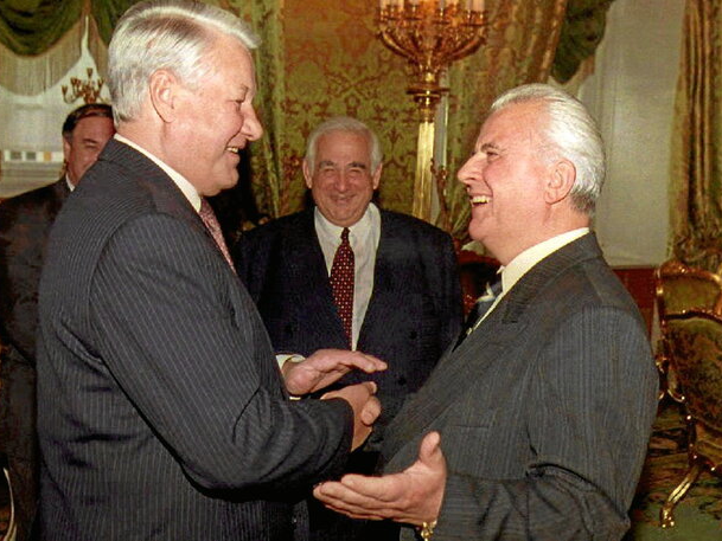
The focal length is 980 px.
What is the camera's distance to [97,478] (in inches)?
67.4

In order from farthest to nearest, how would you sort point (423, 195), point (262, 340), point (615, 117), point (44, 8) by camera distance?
point (615, 117) → point (423, 195) → point (44, 8) → point (262, 340)

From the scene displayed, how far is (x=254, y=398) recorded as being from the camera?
1644 mm

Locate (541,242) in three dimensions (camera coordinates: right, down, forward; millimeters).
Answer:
(369, -58, 2022)

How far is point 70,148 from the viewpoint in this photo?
3.60 metres

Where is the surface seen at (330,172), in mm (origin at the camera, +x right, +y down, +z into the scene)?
(-114, -365, 3641)

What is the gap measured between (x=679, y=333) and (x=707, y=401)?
1.01ft

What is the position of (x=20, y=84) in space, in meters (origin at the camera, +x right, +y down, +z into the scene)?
(-1.85, -1.01, 5.30)

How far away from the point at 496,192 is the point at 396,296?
4.71 feet

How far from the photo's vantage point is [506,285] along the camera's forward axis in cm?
207

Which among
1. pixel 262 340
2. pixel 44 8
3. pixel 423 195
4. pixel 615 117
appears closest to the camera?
pixel 262 340

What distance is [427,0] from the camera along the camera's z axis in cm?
555

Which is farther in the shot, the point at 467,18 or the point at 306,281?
the point at 467,18

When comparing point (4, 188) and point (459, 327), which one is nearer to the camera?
point (459, 327)

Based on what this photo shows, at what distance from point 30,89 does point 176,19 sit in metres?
3.87

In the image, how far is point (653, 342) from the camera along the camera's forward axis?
7.08 m

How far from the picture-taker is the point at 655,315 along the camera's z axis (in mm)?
7014

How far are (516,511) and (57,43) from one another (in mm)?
4355

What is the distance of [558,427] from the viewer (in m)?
1.72

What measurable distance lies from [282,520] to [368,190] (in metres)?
1.92

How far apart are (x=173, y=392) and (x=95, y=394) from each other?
0.18 m

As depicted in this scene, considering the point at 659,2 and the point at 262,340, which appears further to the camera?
the point at 659,2

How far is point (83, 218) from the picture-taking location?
5.57ft
